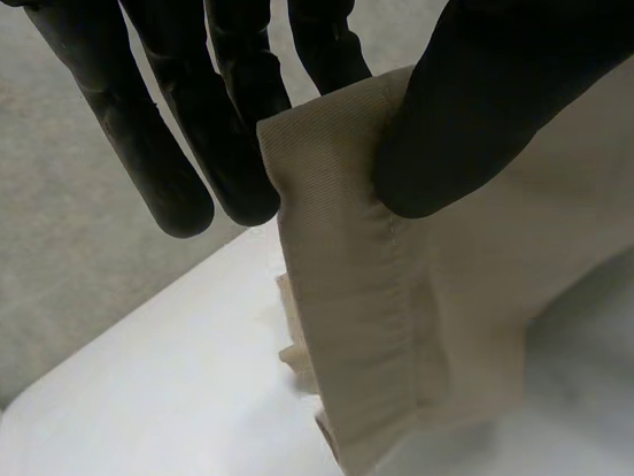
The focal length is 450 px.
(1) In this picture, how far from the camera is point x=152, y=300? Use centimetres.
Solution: About 82.9 centimetres from the camera.
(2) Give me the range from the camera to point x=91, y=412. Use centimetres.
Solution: Close to 63.0 centimetres.
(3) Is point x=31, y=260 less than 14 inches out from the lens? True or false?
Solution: false
